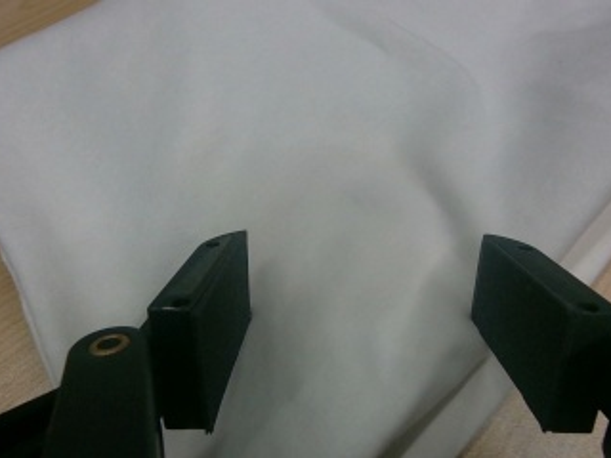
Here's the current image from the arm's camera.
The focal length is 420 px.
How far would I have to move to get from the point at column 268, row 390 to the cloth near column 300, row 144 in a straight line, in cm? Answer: 7.5 cm
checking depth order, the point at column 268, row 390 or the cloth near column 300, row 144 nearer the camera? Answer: the point at column 268, row 390
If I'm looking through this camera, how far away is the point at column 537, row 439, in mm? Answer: 94 mm
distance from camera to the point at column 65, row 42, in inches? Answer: 5.8 in
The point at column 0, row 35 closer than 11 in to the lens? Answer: yes
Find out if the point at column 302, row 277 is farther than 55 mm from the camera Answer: yes
